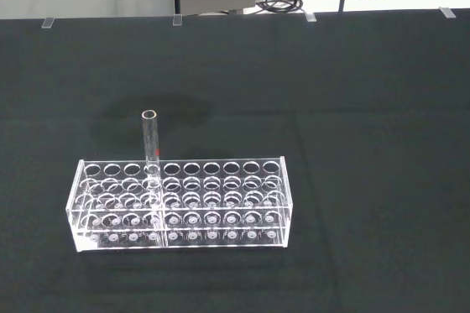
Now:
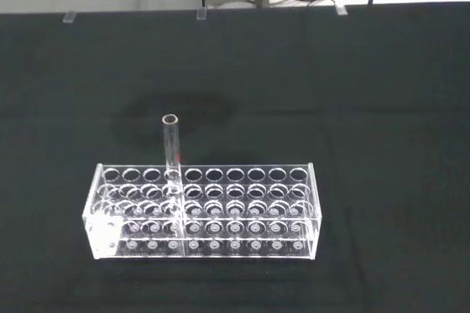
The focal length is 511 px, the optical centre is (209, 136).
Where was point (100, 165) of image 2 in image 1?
[81, 161]
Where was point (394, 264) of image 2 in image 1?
[360, 250]
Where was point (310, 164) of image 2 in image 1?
[281, 158]
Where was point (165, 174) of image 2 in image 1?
[145, 168]
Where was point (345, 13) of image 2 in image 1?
[314, 20]
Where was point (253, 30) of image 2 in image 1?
[228, 36]
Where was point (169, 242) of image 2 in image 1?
[149, 234]
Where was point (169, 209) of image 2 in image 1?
[148, 202]
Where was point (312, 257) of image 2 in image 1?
[285, 244]
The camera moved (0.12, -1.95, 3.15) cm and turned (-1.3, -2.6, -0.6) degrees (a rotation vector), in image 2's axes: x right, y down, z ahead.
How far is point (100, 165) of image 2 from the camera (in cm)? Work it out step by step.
In image 1: (81, 161)
Lens distortion: small
Without the rotation = (81, 161) rotated by (1.3, 2.6, 0.6) degrees = (105, 148)
Disparity in y = 148 - 165 = -17 px
Pixels from centre = 148 - 136 = 12 px
Depth = (focal length × move down - pixels from centre × move ahead) / disparity = (511 × (-1.95) - 12 × 3.15) / (-17) = (-996.45 - 37.8) / (-17) = -1034.25 / (-17) = 60.8 cm
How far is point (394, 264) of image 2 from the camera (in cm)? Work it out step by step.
In image 1: (360, 250)
Lens distortion: small
Without the rotation = (360, 250) rotated by (1.3, 2.6, 0.6) degrees = (384, 241)
Disparity in y = 241 - 264 = -23 px
Pixels from centre = 241 - 136 = 105 px
Depth = (focal length × move down - pixels from centre × move ahead) / disparity = (511 × (-1.95) - 105 × 3.15) / (-23) = (-996.45 - 330.75) / (-23) = -1327.2 / (-23) = 57.7 cm
